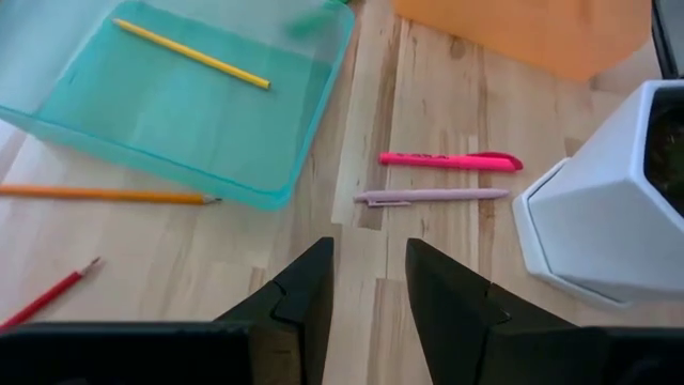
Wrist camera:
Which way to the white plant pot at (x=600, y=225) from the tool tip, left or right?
right
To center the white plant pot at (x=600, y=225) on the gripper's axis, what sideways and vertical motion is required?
right 15.1 cm, down 3.6 cm
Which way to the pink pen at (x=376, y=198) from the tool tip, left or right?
right
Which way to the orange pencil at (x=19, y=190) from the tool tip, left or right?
left
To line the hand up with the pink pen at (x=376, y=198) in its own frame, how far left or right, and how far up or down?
right 1.8 cm, down 5.2 cm
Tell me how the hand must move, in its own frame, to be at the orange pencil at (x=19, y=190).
left 26.9 cm, down 3.4 cm, forward 16.0 cm
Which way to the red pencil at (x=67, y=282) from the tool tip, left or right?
left
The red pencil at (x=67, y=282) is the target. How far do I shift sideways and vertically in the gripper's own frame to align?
left 21.7 cm, down 9.3 cm
